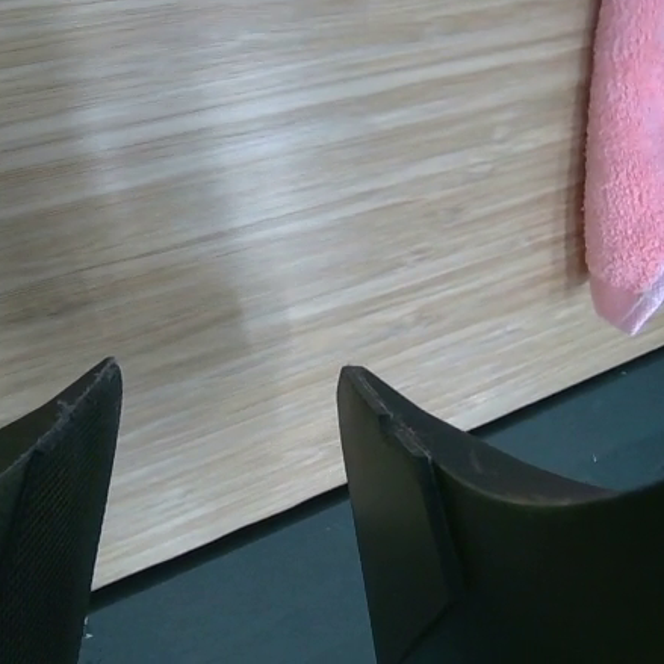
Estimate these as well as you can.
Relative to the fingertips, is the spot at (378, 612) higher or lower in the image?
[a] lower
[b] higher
a
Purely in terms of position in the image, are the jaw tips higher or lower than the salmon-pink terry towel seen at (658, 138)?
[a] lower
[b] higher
a
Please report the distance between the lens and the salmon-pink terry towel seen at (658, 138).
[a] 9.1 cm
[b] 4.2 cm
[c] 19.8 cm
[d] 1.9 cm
c
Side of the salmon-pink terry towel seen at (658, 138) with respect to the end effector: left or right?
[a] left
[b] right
b
